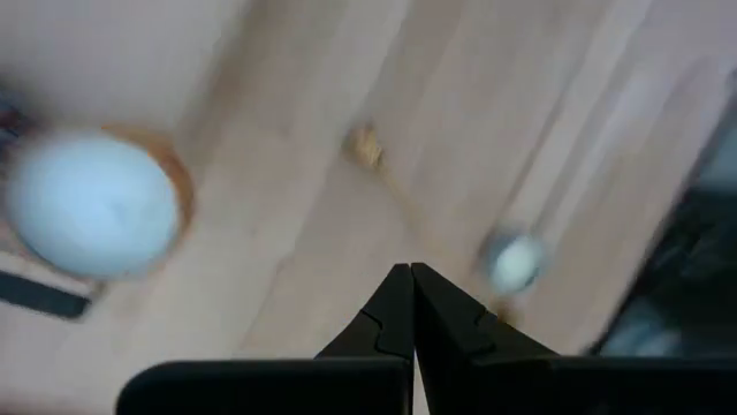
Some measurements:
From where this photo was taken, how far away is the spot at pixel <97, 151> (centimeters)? 13.3 centimeters or so.
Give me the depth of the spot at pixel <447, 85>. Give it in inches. I'd say 14.0 inches.
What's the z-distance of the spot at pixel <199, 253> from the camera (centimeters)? 32.4 centimeters from the camera.
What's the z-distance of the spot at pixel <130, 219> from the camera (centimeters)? The depth is 14.6 centimeters.
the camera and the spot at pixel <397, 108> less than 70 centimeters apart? yes
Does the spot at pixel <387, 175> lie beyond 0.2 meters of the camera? yes
